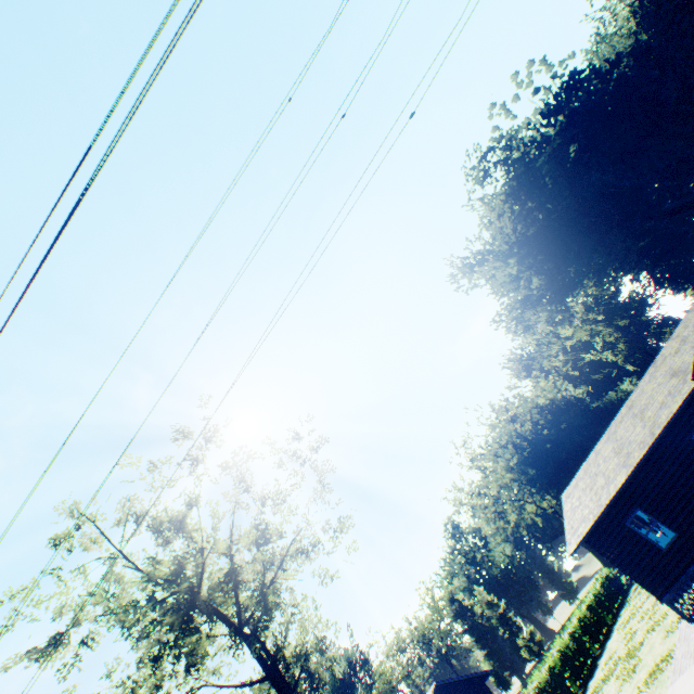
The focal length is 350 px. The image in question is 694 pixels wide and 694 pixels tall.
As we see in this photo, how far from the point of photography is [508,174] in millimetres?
40469

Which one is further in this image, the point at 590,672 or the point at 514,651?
the point at 514,651

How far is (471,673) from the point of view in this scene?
30.1 meters

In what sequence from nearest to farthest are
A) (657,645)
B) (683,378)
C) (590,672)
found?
1. (683,378)
2. (657,645)
3. (590,672)

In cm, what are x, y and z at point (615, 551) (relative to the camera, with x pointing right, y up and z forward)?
(1308, -996, 1691)

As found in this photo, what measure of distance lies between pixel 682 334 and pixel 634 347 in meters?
27.4

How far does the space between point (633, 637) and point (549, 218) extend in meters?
36.6

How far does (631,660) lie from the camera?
1872 cm

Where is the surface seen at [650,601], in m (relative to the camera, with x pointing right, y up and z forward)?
(21.09, -17.69, 24.14)

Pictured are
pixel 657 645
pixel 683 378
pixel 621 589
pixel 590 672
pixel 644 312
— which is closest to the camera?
pixel 683 378

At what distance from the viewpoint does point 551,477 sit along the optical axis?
128ft

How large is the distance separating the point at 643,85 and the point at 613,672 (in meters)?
40.8

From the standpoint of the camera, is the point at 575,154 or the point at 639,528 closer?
the point at 639,528

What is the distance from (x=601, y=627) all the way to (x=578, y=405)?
2167 cm

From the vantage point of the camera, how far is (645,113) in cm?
2750

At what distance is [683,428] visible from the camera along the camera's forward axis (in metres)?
15.5

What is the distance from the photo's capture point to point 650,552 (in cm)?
1600

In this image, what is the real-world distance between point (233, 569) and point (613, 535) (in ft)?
60.7

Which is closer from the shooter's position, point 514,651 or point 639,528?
point 639,528

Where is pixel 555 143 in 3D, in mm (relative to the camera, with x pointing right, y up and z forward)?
(19071, 18576, 31703)

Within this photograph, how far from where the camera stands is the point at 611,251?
3831 centimetres

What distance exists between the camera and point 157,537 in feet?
59.6

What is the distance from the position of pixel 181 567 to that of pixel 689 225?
57017mm
